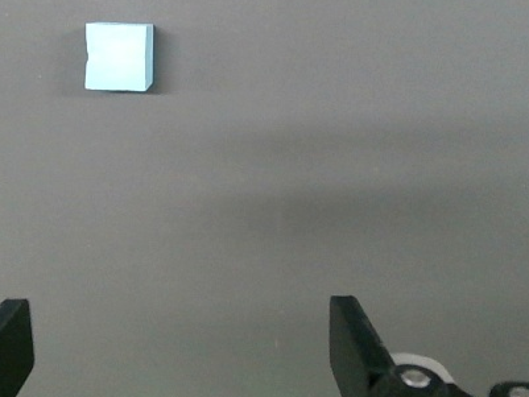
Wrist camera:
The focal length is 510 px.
Input: How wide does the blue block at (119, 46) measure in cm? No need to be exact.
Output: 6 cm
Input: the depth at the blue block at (119, 46) in cm? No need to be exact.
Output: 49 cm
